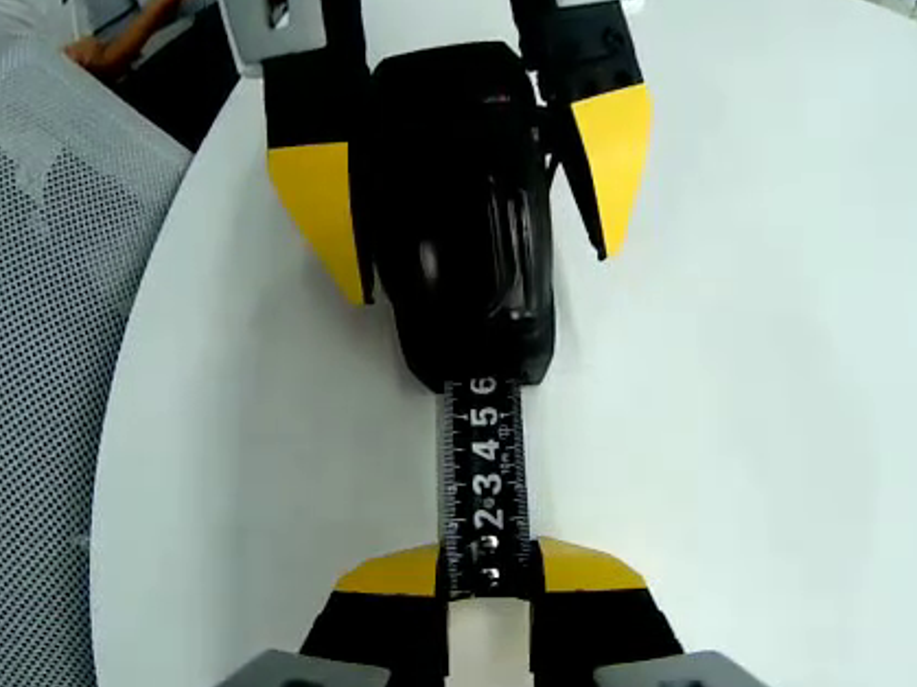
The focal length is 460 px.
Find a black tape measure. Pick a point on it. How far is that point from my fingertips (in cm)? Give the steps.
Where the fingertips would meet: at (510, 540), depth ≈ 12.5 cm
Black tape measure: at (484, 532), depth ≈ 11.6 cm
Ahead = object depth - fingertip depth = 11.6 - 12.5 = -0.9 cm
Right of the fingertips ≈ -0.7 cm
Down from the fingertips ≈ -0.7 cm
Straight-line distance = √(ahead² + right² + down²) = √((-0.9)² + (-0.7)² + (-0.7)²) = 1.3 cm
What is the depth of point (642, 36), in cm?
24.6
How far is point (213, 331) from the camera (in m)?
0.168
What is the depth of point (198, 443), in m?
0.146
